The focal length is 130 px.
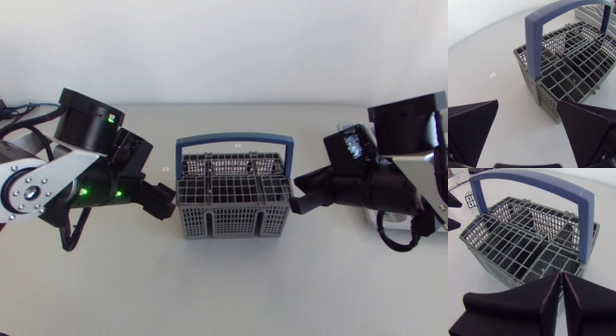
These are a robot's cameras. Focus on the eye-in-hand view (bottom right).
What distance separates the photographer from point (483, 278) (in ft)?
1.024

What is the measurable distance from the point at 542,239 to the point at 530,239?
0.058ft

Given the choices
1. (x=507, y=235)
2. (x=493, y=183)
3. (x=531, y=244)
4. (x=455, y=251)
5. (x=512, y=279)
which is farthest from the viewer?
(x=493, y=183)

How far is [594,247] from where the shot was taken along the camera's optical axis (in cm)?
31.0

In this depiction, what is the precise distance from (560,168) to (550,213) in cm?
56.8

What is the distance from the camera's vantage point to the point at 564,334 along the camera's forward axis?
0.208m

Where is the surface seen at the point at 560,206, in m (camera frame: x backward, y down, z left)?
(-0.436, -0.155, -0.093)

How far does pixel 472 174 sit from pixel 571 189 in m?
1.172

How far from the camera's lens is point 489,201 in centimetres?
54.0

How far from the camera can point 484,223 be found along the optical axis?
0.235 metres

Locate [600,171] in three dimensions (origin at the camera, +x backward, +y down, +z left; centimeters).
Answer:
(-48.9, -37.9, -30.7)

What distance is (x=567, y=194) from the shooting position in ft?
0.329

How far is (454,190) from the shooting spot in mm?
780

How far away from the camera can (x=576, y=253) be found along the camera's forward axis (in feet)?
0.528

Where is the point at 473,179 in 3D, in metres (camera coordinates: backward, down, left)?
(-0.190, -0.116, 0.106)

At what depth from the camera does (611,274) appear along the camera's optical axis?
25.8 cm

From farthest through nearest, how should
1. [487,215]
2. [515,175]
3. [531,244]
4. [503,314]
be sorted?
[487,215] > [531,244] > [515,175] > [503,314]

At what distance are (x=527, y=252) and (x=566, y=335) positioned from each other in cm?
16.5

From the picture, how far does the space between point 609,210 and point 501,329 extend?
0.473 meters

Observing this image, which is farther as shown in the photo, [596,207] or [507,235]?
[596,207]

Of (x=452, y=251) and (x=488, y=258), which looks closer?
(x=488, y=258)

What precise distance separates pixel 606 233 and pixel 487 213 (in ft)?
1.003

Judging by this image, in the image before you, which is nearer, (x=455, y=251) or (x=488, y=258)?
(x=488, y=258)
